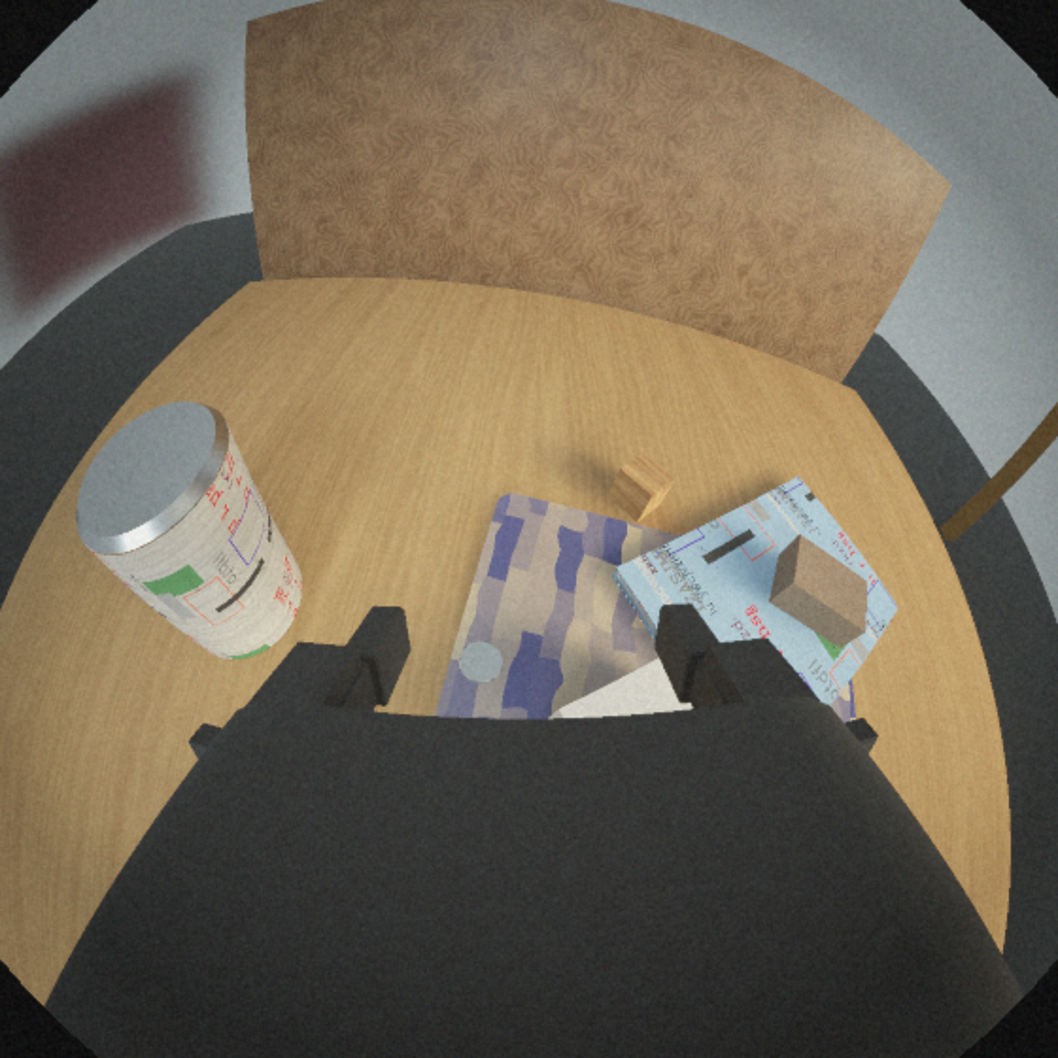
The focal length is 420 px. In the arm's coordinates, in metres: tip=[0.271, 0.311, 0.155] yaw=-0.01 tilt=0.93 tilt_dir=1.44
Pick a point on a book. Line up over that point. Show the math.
Book: pixel (743, 582)
Spot straight below the gripper: (498, 707)
Error right in the picture ≈ 0.147 m
Error up in the picture ≈ 0.070 m
Picture right, in the arm's axes = (cos(yaw), sin(yaw)) = (cos(-0.01), sin(-0.01)) = (1.000, -0.010)
Picture up, in the arm's axes = (-sin(yaw), cos(yaw)) = (0.010, 1.000)
Move = error right × picture right + error up × picture up = 0.147 × (1.000, -0.010) + 0.070 × (0.010, 1.000) = (0.148, 0.069) m
Target = tip + move = (0.271, 0.311) + (0.148, 0.069) = (0.419, 0.380) m
Distance to move = √(0.148² + 0.069²) = 0.163 m
Lined up already (within 0.02 m)? 0.163 ≥ 0.02, so no
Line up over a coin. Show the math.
Coin: pixel (480, 662)
Spot straight below the gripper: (498, 707)
Error right in the picture ≈ -0.009 m
Error up in the picture ≈ 0.021 m
Picture right, in the arm's axes = (cos(yaw), sin(yaw)) = (cos(-0.01), sin(-0.01)) = (1.000, -0.010)
Picture up, in the arm's axes = (-sin(yaw), cos(yaw)) = (0.010, 1.000)
Move = error right × picture right + error up × picture up = -0.009 × (1.000, -0.010) + 0.021 × (0.010, 1.000) = (-0.009, 0.021) m
Target = tip + move = (0.271, 0.311) + (-0.009, 0.021) = (0.262, 0.332) m
Distance to move = √((-0.009)² + 0.021²) = 0.023 m
Lined up already (within 0.02 m)? 0.023 ≥ 0.02, so no
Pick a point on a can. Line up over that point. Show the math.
Can: pixel (191, 529)
Spot straight below the gripper: (498, 707)
Error right in the picture ≈ -0.111 m
Error up in the picture ≈ 0.023 m
Picture right, in the arm's axes = (cos(yaw), sin(yaw)) = (cos(-0.01), sin(-0.01)) = (1.000, -0.010)
Picture up, in the arm's axes = (-sin(yaw), cos(yaw)) = (0.010, 1.000)
Move = error right × picture right + error up × picture up = -0.111 × (1.000, -0.010) + 0.023 × (0.010, 1.000) = (-0.111, 0.024) m
Target = tip + move = (0.271, 0.311) + (-0.111, 0.024) = (0.160, 0.335) m
Distance to move = √((-0.111)² + 0.024²) = 0.114 m
Lined up already (within 0.02 m)? 0.114 ≥ 0.02, so no
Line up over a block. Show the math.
Block: pixel (641, 486)
Spot straight below the gripper: (498, 707)
Error right in the picture ≈ 0.080 m
Error up in the picture ≈ 0.125 m
Picture right, in the arm's axes = (cos(yaw), sin(yaw)) = (cos(-0.01), sin(-0.01)) = (1.000, -0.010)
Picture up, in the arm's axes = (-sin(yaw), cos(yaw)) = (0.010, 1.000)
Move = error right × picture right + error up × picture up = 0.080 × (1.000, -0.010) + 0.125 × (0.010, 1.000) = (0.081, 0.124) m
Target = tip + move = (0.271, 0.311) + (0.081, 0.124) = (0.352, 0.435) m
Distance to move = √(0.081² + 0.124²) = 0.148 m
Lined up already (within 0.02 m)? 0.148 ≥ 0.02, so no
